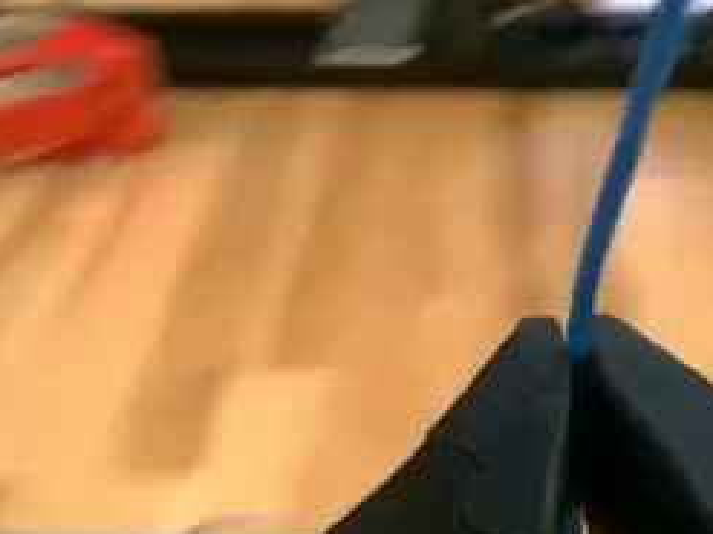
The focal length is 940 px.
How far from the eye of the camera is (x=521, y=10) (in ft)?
1.852

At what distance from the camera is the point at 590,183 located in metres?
0.466

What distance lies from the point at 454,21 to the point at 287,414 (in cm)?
27.0

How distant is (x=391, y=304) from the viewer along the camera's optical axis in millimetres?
414

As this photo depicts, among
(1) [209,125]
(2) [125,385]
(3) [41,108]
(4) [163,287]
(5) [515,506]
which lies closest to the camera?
(5) [515,506]

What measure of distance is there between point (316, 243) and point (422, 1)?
21.3 centimetres

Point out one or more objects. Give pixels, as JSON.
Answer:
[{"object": "cord", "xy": [642, 105]}]

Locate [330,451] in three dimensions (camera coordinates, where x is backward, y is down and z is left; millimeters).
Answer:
(-357, 68, 9)

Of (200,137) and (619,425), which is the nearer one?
(619,425)

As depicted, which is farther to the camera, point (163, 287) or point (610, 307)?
point (163, 287)

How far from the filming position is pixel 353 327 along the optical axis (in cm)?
40.5

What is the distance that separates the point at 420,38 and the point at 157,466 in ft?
0.983

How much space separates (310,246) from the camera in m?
0.449

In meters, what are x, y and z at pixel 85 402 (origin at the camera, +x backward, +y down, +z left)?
(-0.389, 0.053, 0.106)

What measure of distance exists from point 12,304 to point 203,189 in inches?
4.27

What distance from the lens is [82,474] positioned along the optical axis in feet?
1.188

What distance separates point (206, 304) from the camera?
0.425m

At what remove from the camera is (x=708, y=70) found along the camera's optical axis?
1.695 feet
